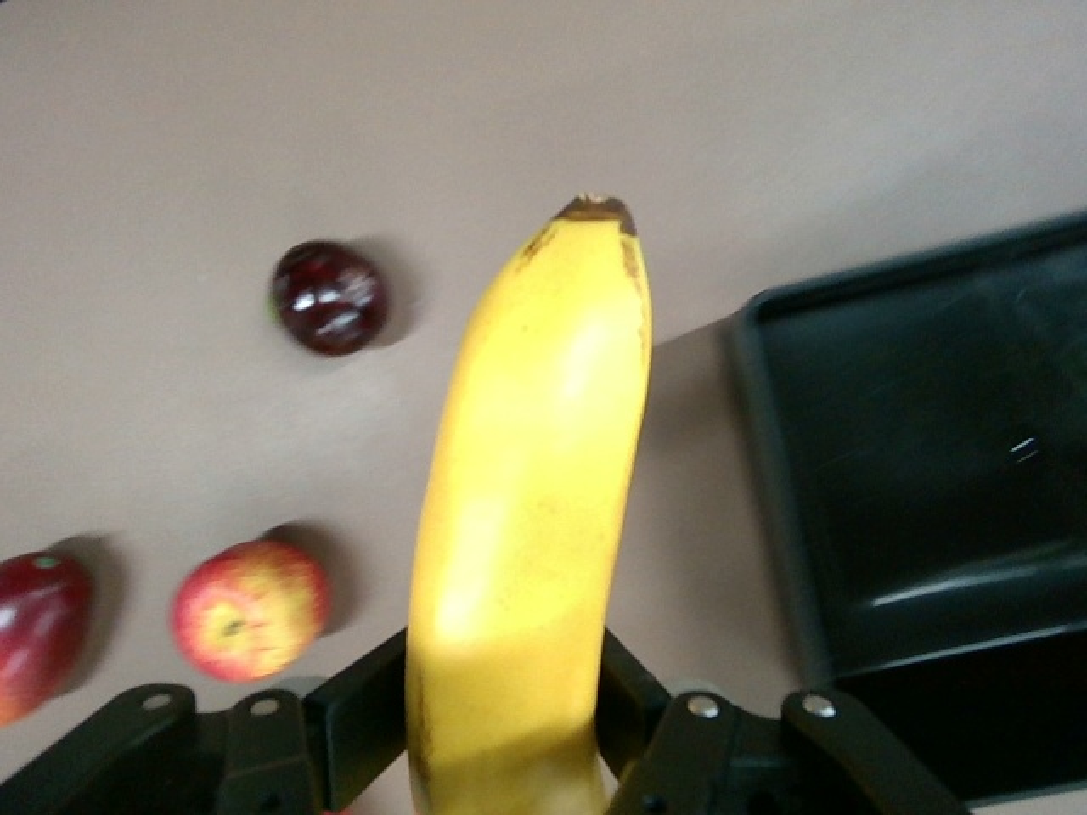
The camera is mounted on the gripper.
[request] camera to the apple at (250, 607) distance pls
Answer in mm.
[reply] 335 mm
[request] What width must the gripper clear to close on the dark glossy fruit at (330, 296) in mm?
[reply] 57 mm
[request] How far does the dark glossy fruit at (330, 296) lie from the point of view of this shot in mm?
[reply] 323 mm
